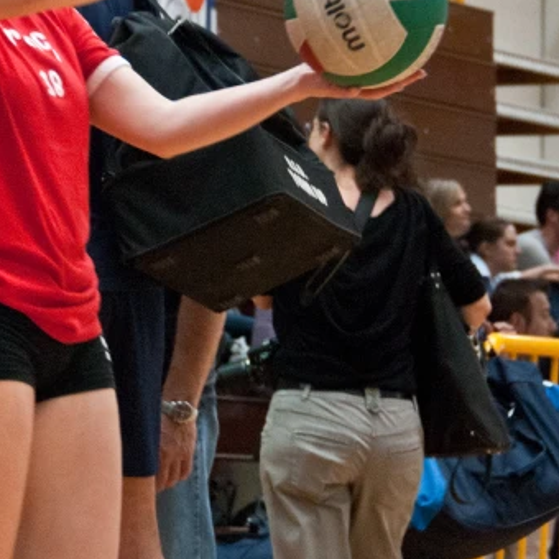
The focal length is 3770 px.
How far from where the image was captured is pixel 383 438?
10031mm

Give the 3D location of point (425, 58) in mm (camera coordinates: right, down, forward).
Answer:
(254, -386, 6576)

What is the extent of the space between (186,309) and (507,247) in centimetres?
1001

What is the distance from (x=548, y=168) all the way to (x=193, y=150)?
2078cm

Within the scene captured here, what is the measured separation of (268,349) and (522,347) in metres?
1.79

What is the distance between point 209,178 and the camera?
7268mm

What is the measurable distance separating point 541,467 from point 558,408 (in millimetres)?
574

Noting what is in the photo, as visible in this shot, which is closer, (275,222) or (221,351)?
(275,222)

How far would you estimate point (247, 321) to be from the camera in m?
15.7

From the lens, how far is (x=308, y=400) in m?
10.1

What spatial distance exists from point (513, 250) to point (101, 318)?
35.1 ft

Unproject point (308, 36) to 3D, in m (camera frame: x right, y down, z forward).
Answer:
(0.05, -0.41, 6.43)

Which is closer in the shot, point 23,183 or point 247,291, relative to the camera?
point 23,183

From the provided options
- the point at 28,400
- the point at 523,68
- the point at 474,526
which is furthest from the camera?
the point at 523,68

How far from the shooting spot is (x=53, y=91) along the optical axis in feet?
20.3

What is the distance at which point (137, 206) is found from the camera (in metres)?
7.39

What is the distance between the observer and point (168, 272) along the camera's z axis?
731cm

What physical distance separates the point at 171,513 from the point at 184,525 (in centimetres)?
4

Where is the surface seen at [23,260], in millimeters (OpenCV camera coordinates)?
(-404, -30, 5966)

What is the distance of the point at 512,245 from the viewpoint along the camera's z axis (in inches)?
710

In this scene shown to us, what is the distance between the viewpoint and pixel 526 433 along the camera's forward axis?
11524mm

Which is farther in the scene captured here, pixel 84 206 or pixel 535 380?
pixel 535 380

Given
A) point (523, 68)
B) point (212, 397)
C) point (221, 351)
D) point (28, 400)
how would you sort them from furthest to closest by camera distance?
point (523, 68) > point (221, 351) > point (212, 397) > point (28, 400)
